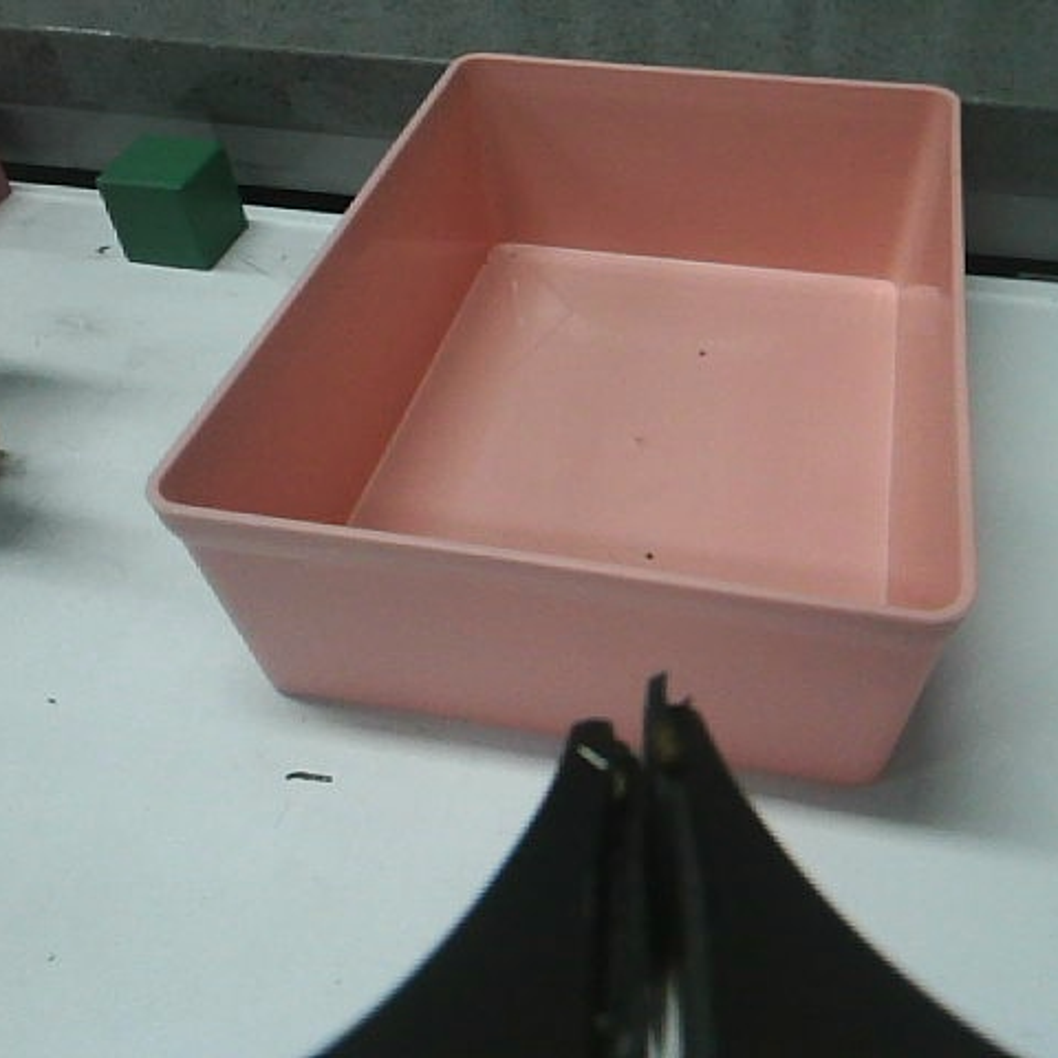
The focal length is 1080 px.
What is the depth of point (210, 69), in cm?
57.1
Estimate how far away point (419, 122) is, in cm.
48.3
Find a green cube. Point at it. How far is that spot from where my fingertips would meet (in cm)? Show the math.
Where the fingertips would meet: pixel (647, 801), depth ≈ 11.7 cm
Green cube: pixel (168, 192), depth ≈ 55.2 cm
Ahead = object depth - fingertip depth = 55.2 - 11.7 = 43.5 cm
Right of the fingertips ≈ -23.1 cm
Down from the fingertips ≈ -18.9 cm
Distance = sqrt(ahead^2 + right^2 + down^2) = sqrt(43.5^2 + (-23.1)^2 + (-18.9)^2) = 52.8 cm
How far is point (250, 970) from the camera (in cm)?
32.4
